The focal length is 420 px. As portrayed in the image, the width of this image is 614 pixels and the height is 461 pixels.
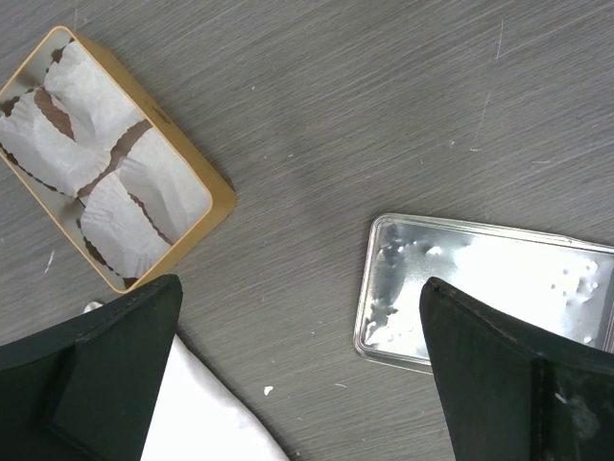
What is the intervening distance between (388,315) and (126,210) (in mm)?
240

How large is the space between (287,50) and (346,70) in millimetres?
51

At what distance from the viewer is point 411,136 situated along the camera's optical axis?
1.065 feet

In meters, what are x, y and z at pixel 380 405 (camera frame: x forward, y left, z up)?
(0.348, -0.062, -0.148)

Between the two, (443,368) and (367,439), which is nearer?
(443,368)

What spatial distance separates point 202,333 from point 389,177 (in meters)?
0.213

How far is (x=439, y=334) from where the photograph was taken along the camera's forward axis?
12.8 cm

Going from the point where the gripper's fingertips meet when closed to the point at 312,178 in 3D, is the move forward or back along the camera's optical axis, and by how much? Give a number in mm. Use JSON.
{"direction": "forward", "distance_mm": 193}

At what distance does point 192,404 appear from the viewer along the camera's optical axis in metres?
0.357

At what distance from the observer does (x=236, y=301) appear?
364 mm

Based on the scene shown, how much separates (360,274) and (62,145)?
28.0 cm

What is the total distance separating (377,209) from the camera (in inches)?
13.17

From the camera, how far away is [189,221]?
0.356m

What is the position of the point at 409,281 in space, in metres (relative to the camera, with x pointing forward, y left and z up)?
(0.334, -0.082, -0.041)

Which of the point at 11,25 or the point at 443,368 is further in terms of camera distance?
the point at 11,25

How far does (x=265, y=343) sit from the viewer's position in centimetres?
36.2

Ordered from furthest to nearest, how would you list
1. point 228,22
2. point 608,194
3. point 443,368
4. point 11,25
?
point 11,25 → point 228,22 → point 608,194 → point 443,368

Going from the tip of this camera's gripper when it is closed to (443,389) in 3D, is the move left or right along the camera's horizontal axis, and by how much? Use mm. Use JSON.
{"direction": "right", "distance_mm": 45}

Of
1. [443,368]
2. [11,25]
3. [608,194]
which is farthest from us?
[11,25]

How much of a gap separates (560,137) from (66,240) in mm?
430

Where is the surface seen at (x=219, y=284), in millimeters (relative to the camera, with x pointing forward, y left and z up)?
(365, 77, -48)

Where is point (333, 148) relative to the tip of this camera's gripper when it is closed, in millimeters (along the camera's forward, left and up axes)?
(187, -25, 86)

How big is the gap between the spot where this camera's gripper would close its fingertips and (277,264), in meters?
0.206

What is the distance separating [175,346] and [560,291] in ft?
1.036

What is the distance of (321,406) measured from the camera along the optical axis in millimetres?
358

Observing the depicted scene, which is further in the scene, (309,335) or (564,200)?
(309,335)

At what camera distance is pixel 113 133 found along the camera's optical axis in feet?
1.181
